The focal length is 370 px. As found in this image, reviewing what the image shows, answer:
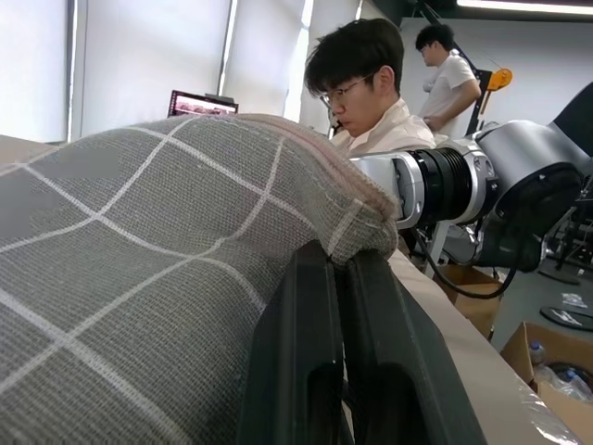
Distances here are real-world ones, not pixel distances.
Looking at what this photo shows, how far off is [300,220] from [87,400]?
0.061 meters

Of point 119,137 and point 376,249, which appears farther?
point 119,137

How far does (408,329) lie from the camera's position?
0.064 meters

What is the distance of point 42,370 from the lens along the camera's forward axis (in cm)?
6.5

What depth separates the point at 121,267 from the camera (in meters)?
0.087

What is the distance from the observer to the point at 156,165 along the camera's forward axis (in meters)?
0.110

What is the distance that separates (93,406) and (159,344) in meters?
0.014

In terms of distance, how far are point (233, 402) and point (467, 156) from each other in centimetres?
27.5

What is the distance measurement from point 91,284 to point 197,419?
38mm

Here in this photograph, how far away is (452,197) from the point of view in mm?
277

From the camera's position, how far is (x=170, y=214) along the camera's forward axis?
0.344ft

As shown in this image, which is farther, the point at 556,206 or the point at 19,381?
the point at 556,206

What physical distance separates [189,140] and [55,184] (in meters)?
0.043

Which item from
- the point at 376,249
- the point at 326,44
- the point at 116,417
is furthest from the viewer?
the point at 326,44

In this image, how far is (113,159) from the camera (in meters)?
0.113

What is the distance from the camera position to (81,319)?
7.2 centimetres

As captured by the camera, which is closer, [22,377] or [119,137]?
[22,377]

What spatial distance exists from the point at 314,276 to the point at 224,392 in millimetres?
27

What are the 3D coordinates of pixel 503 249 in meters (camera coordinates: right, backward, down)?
(0.172, -0.300, 0.022)

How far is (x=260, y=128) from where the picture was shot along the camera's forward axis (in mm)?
113

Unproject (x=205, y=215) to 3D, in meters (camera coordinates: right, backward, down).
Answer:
(-0.026, -0.104, -0.002)

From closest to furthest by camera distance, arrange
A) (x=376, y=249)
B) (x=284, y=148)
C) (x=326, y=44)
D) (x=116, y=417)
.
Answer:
1. (x=116, y=417)
2. (x=376, y=249)
3. (x=284, y=148)
4. (x=326, y=44)

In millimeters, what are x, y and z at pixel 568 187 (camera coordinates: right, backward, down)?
(199, -263, -26)
